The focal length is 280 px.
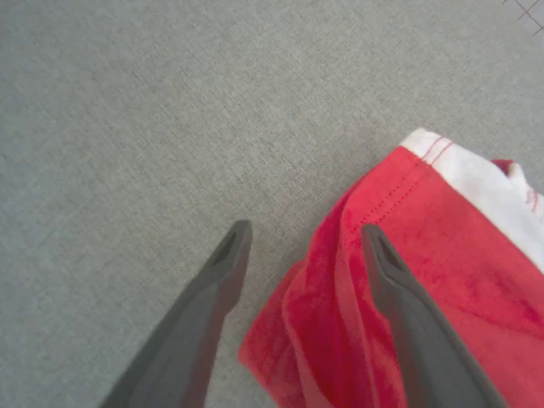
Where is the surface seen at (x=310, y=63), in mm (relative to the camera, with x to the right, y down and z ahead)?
(23, -84, 164)

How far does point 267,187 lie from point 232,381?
0.311ft

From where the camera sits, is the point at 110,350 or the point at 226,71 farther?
the point at 226,71

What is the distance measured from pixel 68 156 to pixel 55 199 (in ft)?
0.07

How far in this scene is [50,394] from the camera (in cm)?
13.4

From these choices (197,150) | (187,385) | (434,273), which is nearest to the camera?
(187,385)

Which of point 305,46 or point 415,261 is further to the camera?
point 305,46

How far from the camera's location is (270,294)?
139mm

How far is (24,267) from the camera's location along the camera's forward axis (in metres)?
0.14

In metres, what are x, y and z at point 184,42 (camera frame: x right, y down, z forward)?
(-0.049, -0.091, 0.161)

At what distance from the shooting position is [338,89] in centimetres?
16.2

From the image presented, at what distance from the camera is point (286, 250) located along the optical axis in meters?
0.14

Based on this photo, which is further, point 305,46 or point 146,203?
point 305,46

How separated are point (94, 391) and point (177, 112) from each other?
0.459 ft

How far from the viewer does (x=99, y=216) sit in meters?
0.14

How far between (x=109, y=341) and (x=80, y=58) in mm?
147

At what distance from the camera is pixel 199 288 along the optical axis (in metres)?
0.08

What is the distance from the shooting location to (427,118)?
164 mm

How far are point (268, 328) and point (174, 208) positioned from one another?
74mm

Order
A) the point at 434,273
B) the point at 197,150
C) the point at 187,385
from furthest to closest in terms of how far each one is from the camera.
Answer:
the point at 197,150
the point at 434,273
the point at 187,385

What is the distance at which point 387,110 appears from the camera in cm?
16.2

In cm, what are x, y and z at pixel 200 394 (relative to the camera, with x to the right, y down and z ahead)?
(-1.6, 4.4, 6.6)

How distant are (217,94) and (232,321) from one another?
11.8 centimetres
